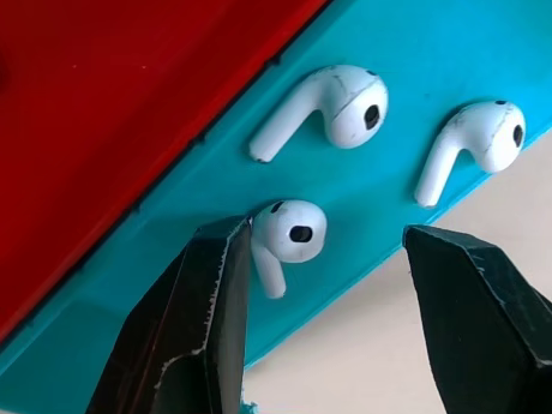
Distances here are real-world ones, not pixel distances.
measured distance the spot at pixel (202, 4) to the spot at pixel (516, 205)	4.0 inches.
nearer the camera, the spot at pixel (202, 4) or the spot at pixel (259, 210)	The spot at pixel (202, 4).
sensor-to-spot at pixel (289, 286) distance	4.9 inches.
